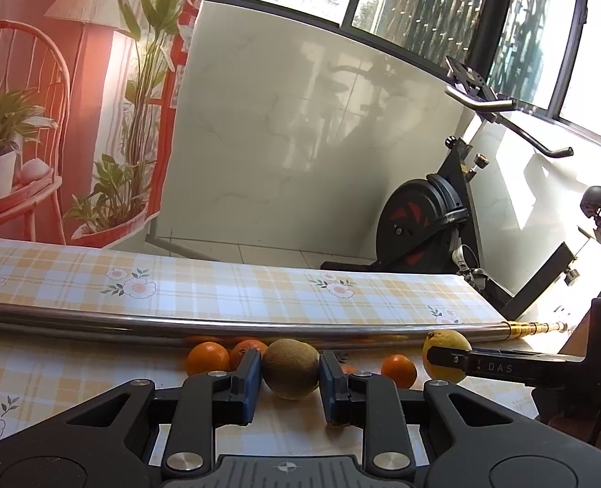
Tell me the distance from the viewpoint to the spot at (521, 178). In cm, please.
118.3

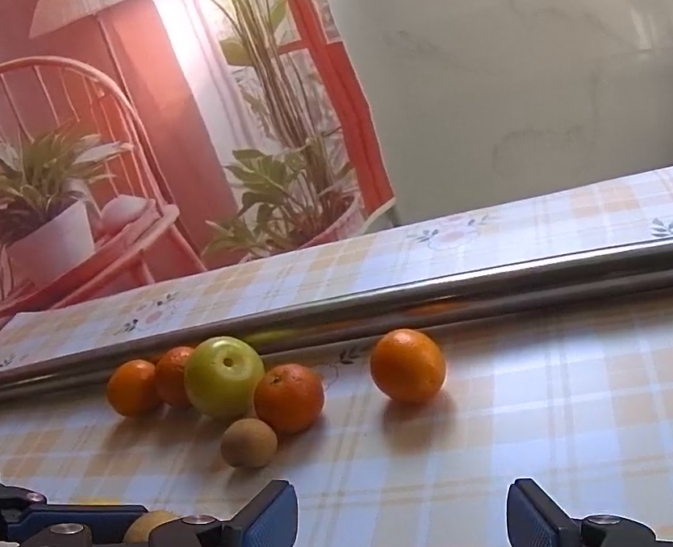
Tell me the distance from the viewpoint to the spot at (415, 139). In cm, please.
141.7

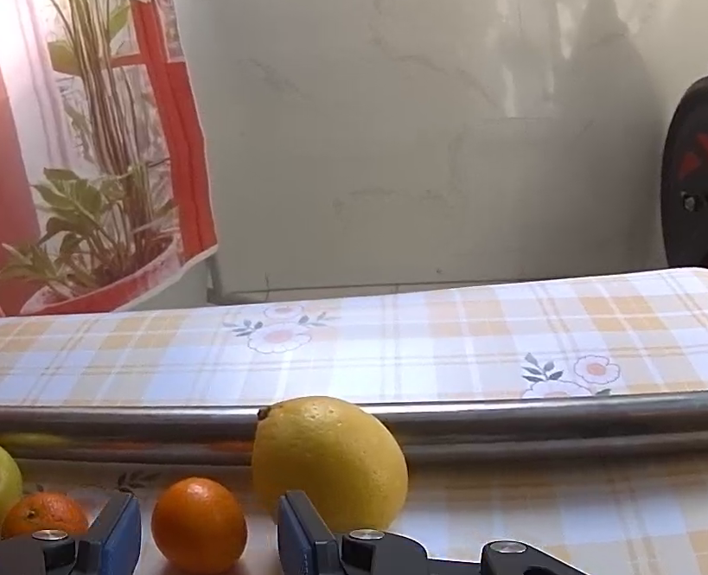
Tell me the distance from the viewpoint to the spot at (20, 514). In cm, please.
22.1

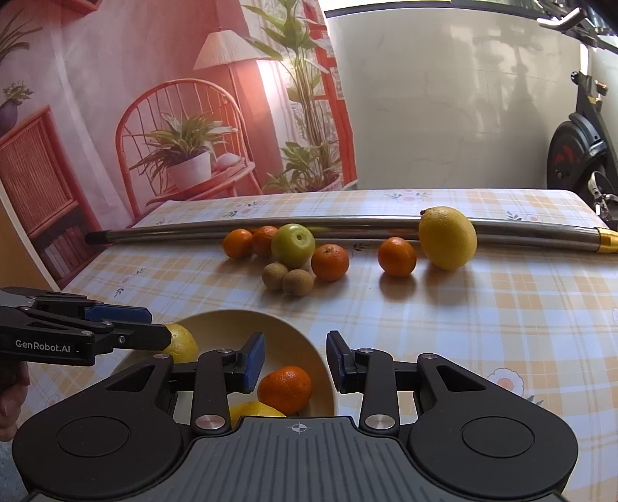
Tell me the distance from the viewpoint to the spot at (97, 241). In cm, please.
56.5

